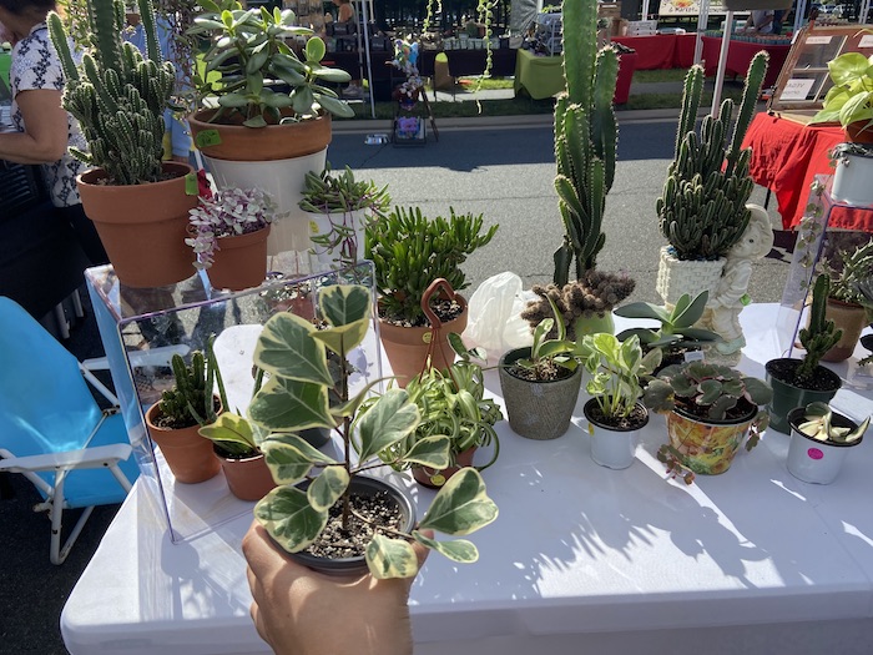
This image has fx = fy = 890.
the gray textured pot near (538, 401) / the white planter near (278, 189) distance:
0.5 m
the terracotta pot near (258, 139) / the clay pot with rim near (144, 225) distance:
0.2 m
the garden statue near (737, 282) / the surface at (531, 406) distance:
0.4 m
the surface at (242, 341) / the surface at (515, 373) distance:
0.4 m
the terracotta pot near (258, 139) depth estimate:
1.2 m
depth reading for the garden statue:
1.4 m
